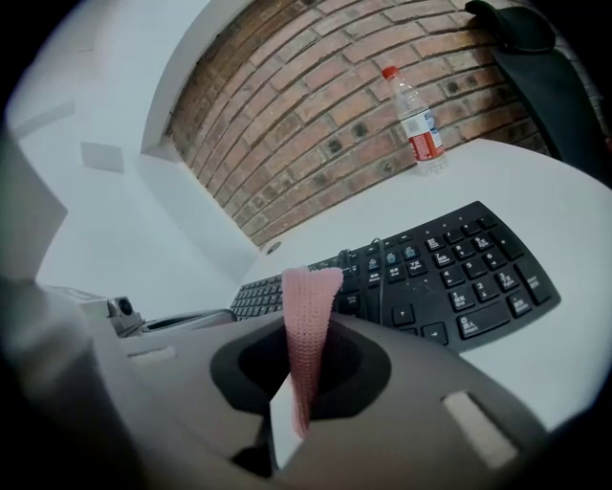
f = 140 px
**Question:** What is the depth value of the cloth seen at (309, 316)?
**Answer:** Approximately 7.1 cm

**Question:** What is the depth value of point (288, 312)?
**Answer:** Approximately 7.4 cm

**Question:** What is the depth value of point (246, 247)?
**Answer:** Approximately 64.1 cm

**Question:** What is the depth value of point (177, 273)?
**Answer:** Approximately 41.6 cm

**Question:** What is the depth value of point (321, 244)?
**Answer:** Approximately 30.8 cm

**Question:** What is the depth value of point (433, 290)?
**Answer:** Approximately 8.5 cm

